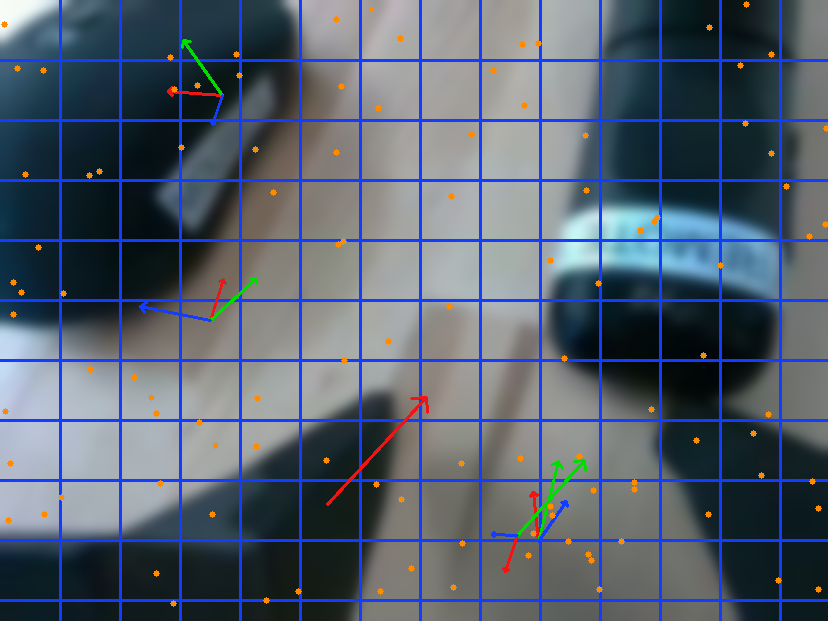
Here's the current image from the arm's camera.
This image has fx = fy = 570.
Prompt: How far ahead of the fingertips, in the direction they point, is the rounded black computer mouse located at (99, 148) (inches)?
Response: Estimated 1.0 inches.

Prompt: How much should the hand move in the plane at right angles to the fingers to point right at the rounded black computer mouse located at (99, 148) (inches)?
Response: Move 3.5 inches to the left and 1.9 inches up to align with the rounded black computer mouse located at (99, 148).

